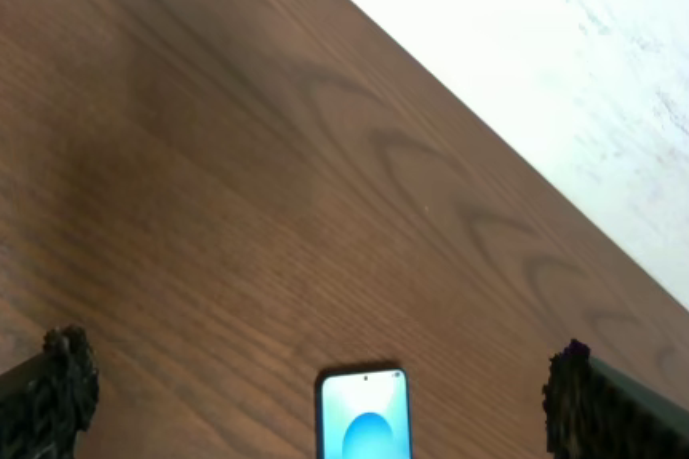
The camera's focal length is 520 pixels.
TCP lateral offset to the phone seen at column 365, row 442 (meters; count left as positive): -0.03
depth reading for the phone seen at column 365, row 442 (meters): 0.35
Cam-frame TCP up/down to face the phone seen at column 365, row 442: down
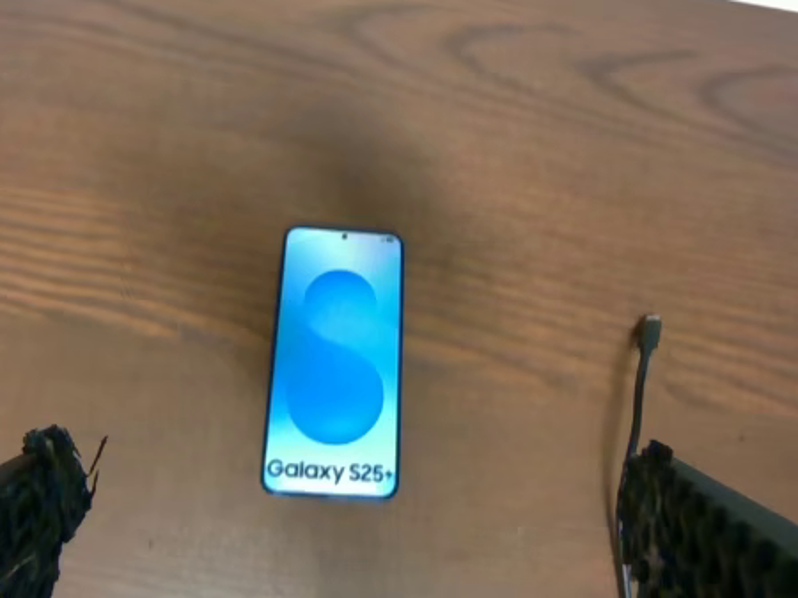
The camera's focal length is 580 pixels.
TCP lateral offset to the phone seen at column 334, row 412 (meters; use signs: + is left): +0.01
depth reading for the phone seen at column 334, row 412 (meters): 0.32
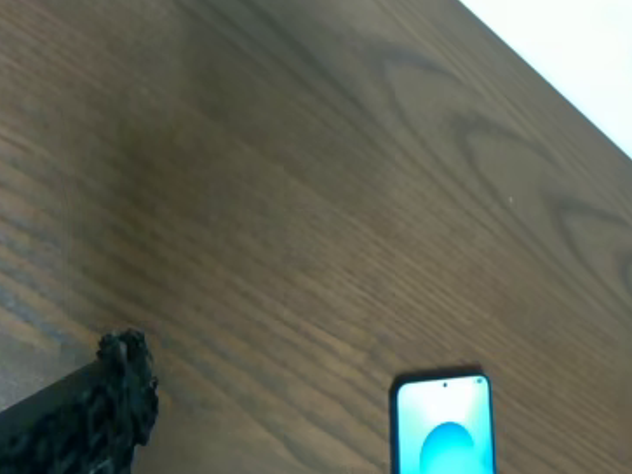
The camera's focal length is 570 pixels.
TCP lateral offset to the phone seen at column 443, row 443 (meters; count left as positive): -0.03
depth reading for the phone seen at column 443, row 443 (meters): 0.35
